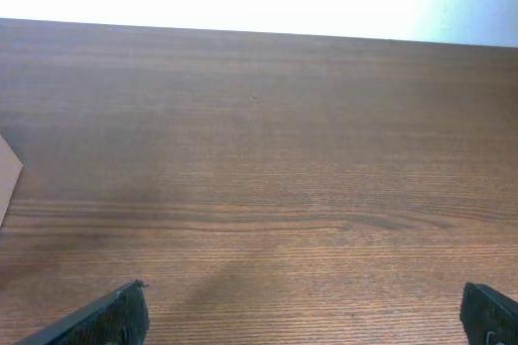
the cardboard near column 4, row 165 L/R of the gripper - left
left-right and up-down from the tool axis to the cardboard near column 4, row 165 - left 0.26 meters; down 0.03 meters
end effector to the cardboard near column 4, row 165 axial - 0.18 meters
